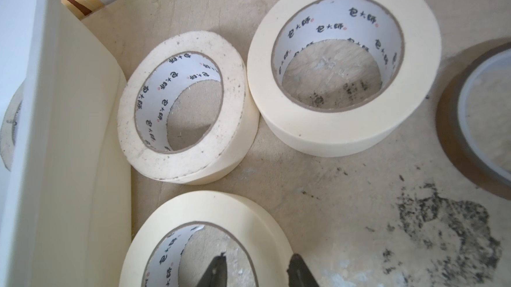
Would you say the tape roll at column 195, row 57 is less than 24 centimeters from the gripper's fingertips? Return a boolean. true
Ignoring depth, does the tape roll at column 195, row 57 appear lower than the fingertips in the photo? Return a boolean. false
